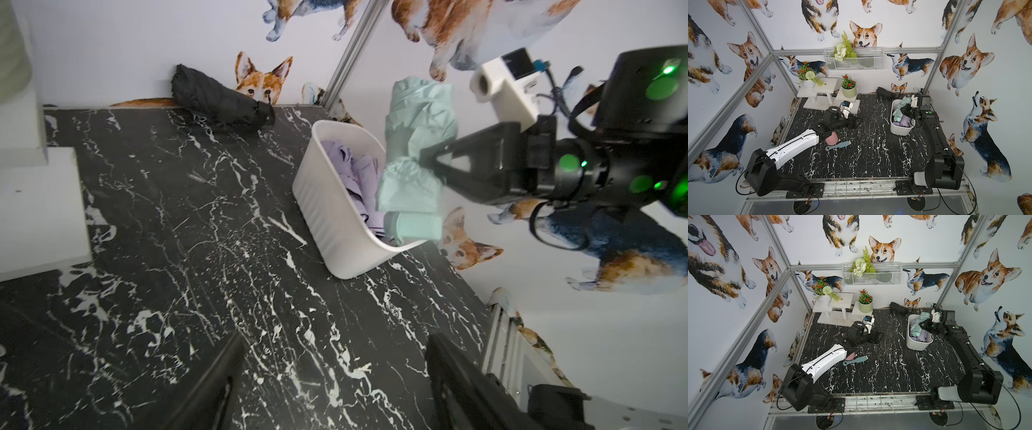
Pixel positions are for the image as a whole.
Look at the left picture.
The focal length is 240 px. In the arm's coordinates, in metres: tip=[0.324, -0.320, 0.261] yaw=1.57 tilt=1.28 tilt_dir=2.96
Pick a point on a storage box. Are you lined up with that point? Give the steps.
Storage box: pixel (328, 215)
Spot straight below the gripper: (221, 413)
Error right in the image ≈ 0.075 m
Error up in the image ≈ 0.224 m
Image right, in the arm's axes = (cos(yaw), sin(yaw)) = (cos(1.57), sin(1.57)) = (0.001, 1.000)
Image up, in the arm's axes = (-sin(yaw), cos(yaw)) = (-1.000, 0.001)
Move = error right × image right + error up × image up = 0.075 × (0.001, 1.000) + 0.224 × (-1.000, 0.001) = (-0.224, 0.075) m
New position = tip + move = (0.324, -0.320) + (-0.224, 0.075) = (0.100, -0.245) m
Length of the move = √((-0.224)² + 0.075²) = 0.236 m
Lined up (within 0.02 m)? 0.236 ≥ 0.02, so no
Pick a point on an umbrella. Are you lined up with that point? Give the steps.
Umbrella: pixel (416, 123)
Spot straight below the gripper: (221, 413)
Error right in the image ≈ 0.082 m
Error up in the image ≈ 0.201 m
Image right, in the arm's axes = (cos(yaw), sin(yaw)) = (cos(1.57), sin(1.57)) = (0.001, 1.000)
Image up, in the arm's axes = (-sin(yaw), cos(yaw)) = (-1.000, 0.001)
Move = error right × image right + error up × image up = 0.082 × (0.001, 1.000) + 0.201 × (-1.000, 0.001) = (-0.201, 0.082) m
New position = tip + move = (0.324, -0.320) + (-0.201, 0.082) = (0.123, -0.238) m
Length of the move = √((-0.201)² + 0.082²) = 0.217 m
Lined up (within 0.02 m)? 0.217 ≥ 0.02, so no
